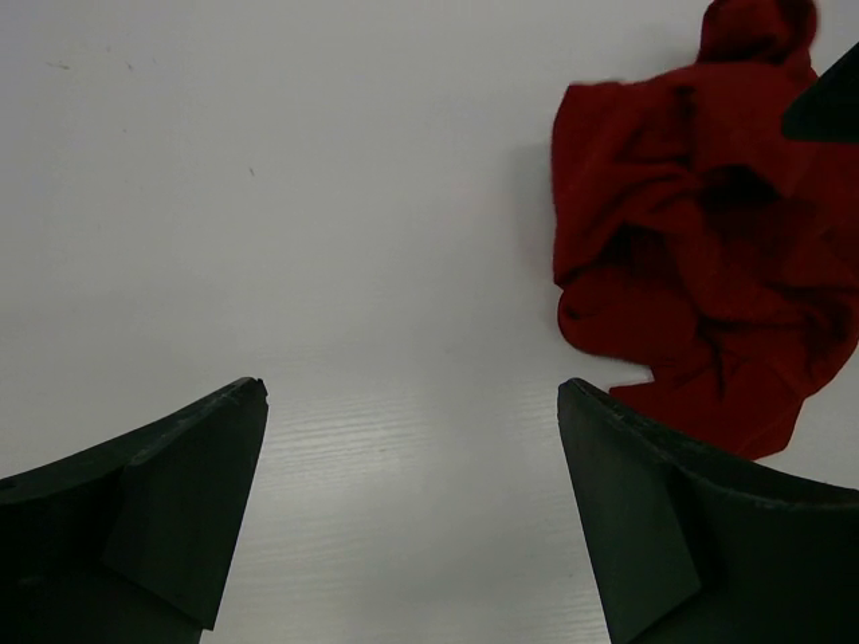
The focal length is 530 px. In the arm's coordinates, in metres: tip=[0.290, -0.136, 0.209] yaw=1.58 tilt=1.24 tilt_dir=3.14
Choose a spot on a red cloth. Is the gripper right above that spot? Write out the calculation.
Red cloth: pixel (708, 234)
Where the gripper would land: (416, 460)
Offset right in the image ≈ 0.190 m
Offset up in the image ≈ 0.138 m
Image right, in the arm's axes = (cos(yaw), sin(yaw)) = (cos(1.58), sin(1.58)) = (-0.009, 1.000)
Image up, in the arm's axes = (-sin(yaw), cos(yaw)) = (-1.000, -0.009)
Move = offset right × image right + offset up × image up = 0.190 × (-0.009, 1.000) + 0.138 × (-1.000, -0.009) = (-0.140, 0.189) m
Goal = tip + move = (0.290, -0.136) + (-0.140, 0.189) = (0.150, 0.053) m
Length of the move = √((-0.140)² + 0.189²) = 0.235 m
Lined up (within 0.02 m)? 0.235 ≥ 0.02, so no
